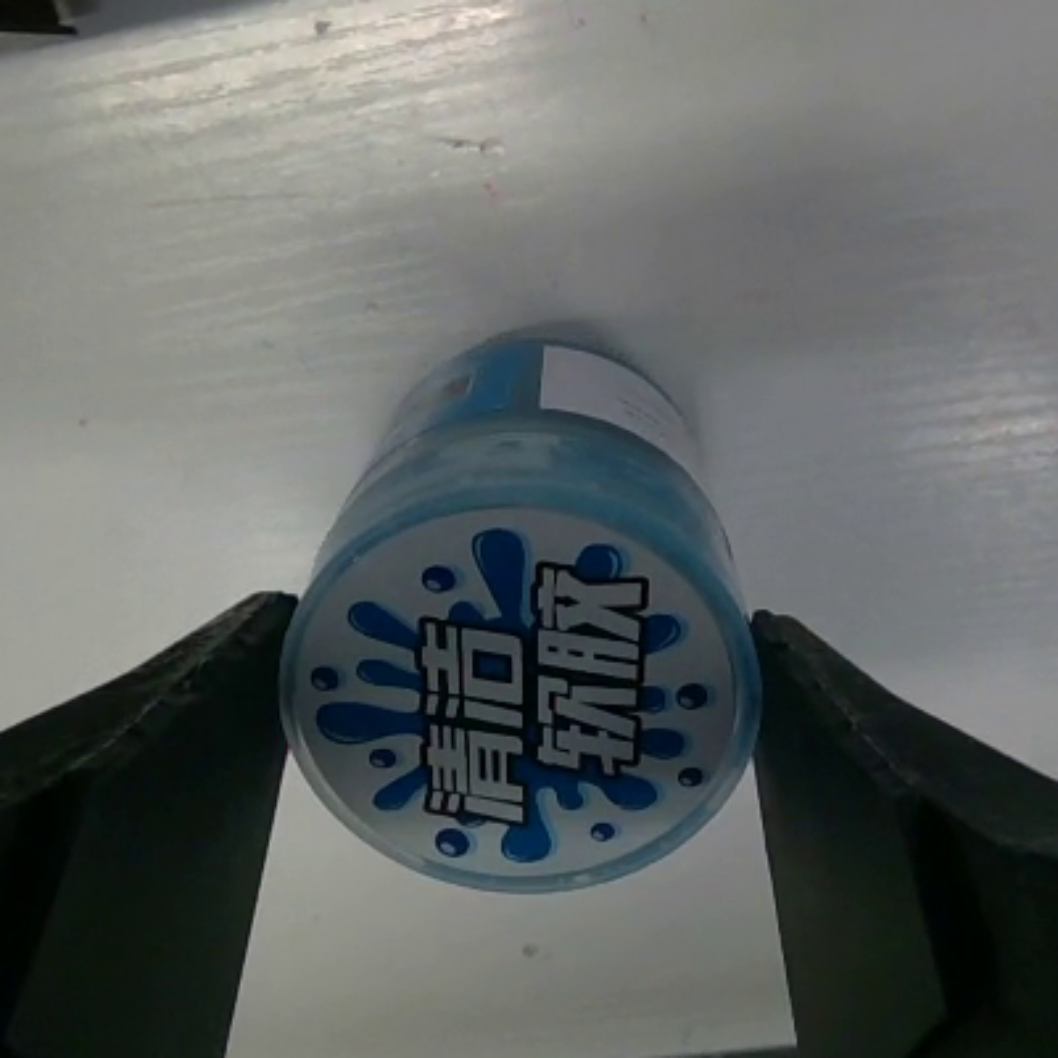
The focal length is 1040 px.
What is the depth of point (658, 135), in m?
0.180
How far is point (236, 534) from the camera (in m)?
0.215
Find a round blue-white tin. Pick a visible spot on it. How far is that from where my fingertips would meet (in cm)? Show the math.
Where the fingertips would meet: pixel (522, 629), depth ≈ 14.9 cm
Round blue-white tin: pixel (521, 663), depth ≈ 13.2 cm
Forward = object depth − fingertip depth = 13.2 − 14.9 = -1.7 cm
Right of the fingertips ≈ 0.1 cm
Down from the fingertips ≈ 0.2 cm
Straight-line distance = √(forward² + right² + down²) = √((-1.7)² + 0.1² + 0.2²) = 1.7 cm
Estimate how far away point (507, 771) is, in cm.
13.8
